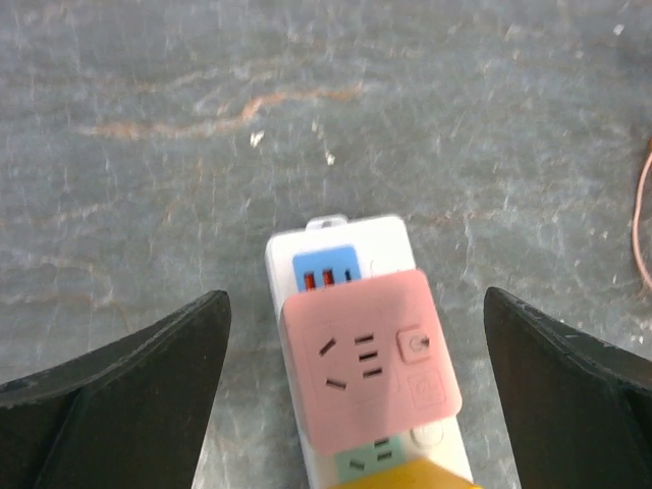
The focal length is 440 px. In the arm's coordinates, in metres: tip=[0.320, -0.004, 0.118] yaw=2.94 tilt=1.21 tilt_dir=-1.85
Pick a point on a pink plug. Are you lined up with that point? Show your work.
Pink plug: pixel (377, 389)
Going straight down, the gripper lands at: (346, 311)
Error right in the picture ≈ 0.012 m
Error up in the picture ≈ -0.029 m
Picture right, in the arm's axes = (cos(yaw), sin(yaw)) = (cos(2.94), sin(2.94)) = (-0.980, 0.200)
Picture up, in the arm's axes = (-sin(yaw), cos(yaw)) = (-0.200, -0.980)
Move = error right · picture right + error up · picture up = 0.012 · (-0.980, 0.200) + (-0.029) · (-0.200, -0.980) = (-0.006, 0.031) m
Target = tip + move = (0.320, -0.004) + (-0.006, 0.031) = (0.314, 0.027) m
Length of the move = √((-0.006)² + 0.031²) = 0.032 m
Lined up (within 0.02 m)? 0.032 ≥ 0.02, so no
